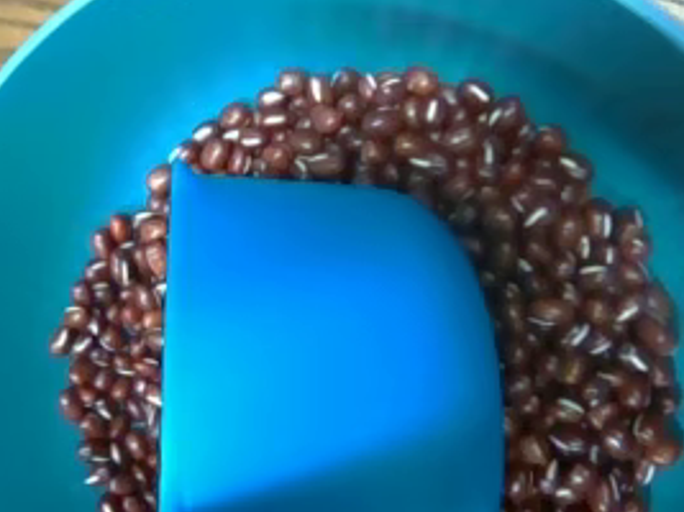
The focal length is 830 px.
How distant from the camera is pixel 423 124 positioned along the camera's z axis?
179 millimetres

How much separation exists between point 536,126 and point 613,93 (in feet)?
0.080

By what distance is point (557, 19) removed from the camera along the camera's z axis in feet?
0.469

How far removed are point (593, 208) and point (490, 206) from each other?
1.9 cm

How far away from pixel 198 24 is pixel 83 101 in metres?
0.028

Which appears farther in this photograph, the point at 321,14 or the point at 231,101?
the point at 231,101

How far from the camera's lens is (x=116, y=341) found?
0.197 metres

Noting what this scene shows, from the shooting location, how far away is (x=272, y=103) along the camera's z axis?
0.188 metres

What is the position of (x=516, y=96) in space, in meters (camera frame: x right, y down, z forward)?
(0.033, -0.031, 0.175)

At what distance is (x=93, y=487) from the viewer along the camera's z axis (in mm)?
194

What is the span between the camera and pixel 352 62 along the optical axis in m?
0.180

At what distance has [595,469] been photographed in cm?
17.3

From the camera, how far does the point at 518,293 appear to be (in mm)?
175

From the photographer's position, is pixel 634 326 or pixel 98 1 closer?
pixel 98 1

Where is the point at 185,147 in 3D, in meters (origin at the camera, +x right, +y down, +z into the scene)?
(-0.037, -0.025, 0.193)

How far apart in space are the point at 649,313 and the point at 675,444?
26mm

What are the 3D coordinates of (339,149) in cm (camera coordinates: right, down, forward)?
(-0.1, -2.3, 18.5)

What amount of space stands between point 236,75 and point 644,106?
3.15 inches

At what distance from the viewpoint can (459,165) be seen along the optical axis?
17.7cm

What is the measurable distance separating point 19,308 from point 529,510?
0.384 feet
